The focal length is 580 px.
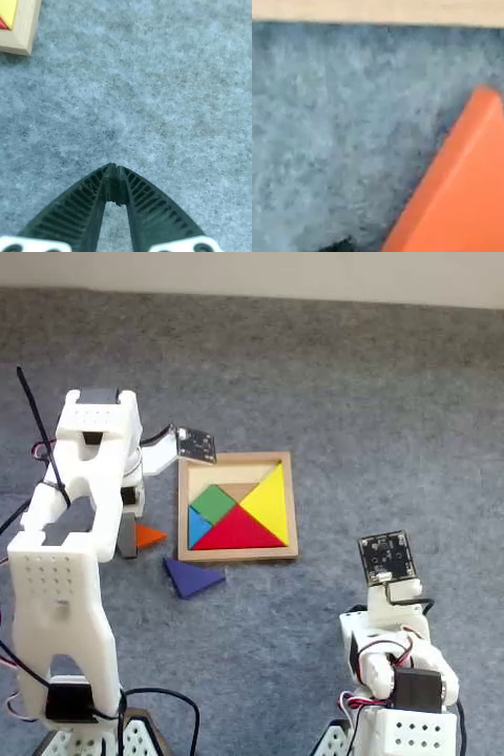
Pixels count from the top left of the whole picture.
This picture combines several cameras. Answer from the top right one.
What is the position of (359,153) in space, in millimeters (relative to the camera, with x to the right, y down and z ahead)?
(-3, 5, 100)

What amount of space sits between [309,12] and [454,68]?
0.092ft

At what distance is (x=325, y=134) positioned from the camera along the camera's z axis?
9.7cm

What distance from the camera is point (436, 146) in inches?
4.06

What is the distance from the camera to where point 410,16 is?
0.086 meters

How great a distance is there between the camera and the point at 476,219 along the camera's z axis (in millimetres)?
102

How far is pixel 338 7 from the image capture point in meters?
0.083

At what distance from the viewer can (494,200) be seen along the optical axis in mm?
101

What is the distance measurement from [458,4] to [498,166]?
29 mm

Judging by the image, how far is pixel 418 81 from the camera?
0.320 feet

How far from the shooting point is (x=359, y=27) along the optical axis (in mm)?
92

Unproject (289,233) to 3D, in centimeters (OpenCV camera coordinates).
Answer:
(-1.6, 1.9, 10.2)

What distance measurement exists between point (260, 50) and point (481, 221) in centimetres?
4.8

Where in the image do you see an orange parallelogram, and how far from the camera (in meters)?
(448,246), 0.103 meters
